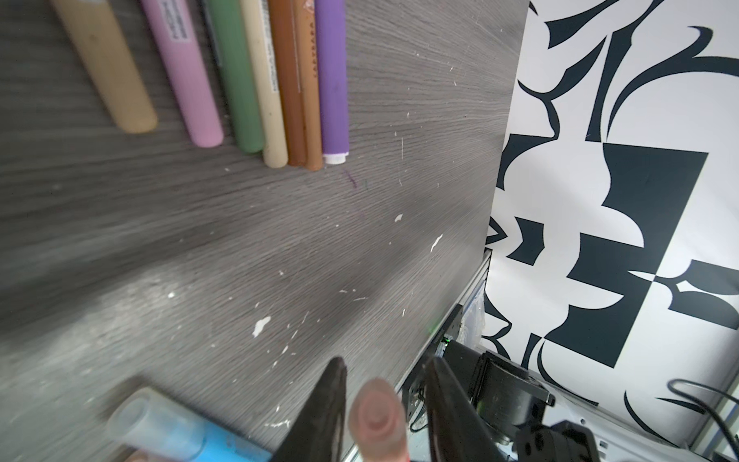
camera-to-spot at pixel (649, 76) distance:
40.3 cm
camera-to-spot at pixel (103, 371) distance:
10.2 cm
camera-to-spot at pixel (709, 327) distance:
45.3 cm
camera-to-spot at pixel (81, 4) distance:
6.9 cm
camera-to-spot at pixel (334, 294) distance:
19.5 cm
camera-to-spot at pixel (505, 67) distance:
39.8 cm
